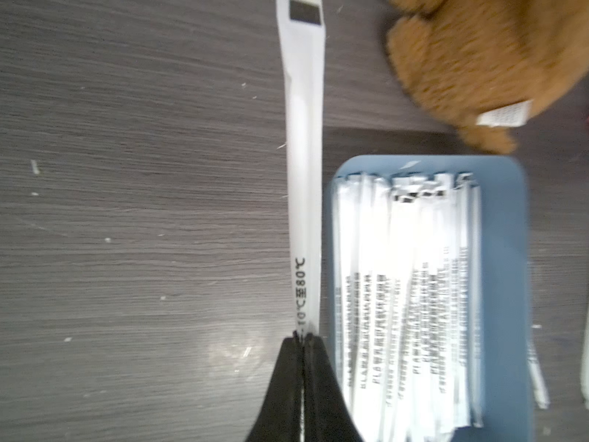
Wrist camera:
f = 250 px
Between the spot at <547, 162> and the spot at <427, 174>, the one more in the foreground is the spot at <427, 174>.
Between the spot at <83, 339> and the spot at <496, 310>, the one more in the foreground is the spot at <83, 339>.
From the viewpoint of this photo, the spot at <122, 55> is 18.5 centimeters away.
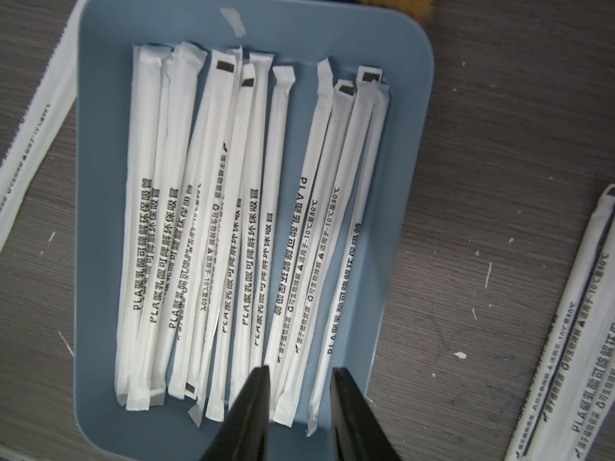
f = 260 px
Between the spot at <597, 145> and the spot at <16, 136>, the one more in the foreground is the spot at <597, 145>.
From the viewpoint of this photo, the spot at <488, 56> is 15.4 centimeters away.
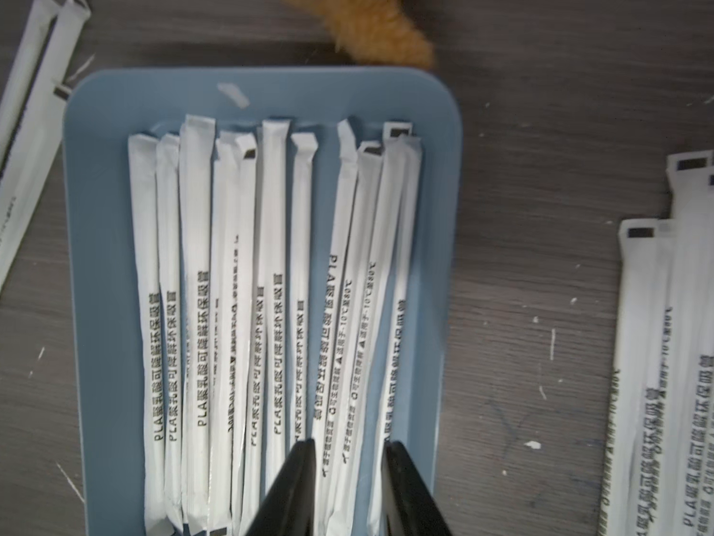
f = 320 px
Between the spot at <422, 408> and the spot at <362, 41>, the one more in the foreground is the spot at <362, 41>.
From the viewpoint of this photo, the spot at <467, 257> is 17.6 centimeters away.
